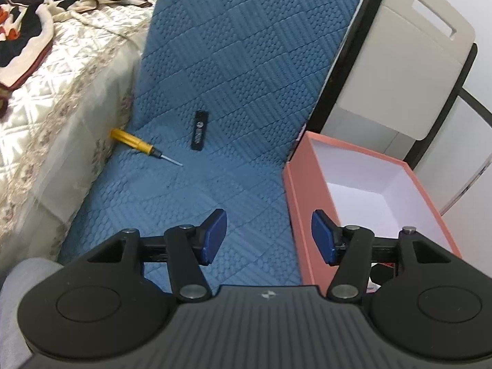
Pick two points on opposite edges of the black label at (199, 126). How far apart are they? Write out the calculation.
Actual size ≈ 8.5 cm
Edges: (196, 150), (202, 110)
Size in the image = √((202 - 196)² + (150 - 110)²) = 40 px
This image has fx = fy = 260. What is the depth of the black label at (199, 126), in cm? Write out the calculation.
Depth = focal length · actual size / size in the image = 260 · 8.5 / 40 = 55.2 cm
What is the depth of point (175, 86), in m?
0.467
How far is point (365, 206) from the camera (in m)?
0.589
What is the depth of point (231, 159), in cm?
54.7
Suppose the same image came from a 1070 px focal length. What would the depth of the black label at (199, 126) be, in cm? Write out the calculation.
Depth = focal length · actual size / size in the image = 1070 · 8.5 / 40 = 227.4 cm
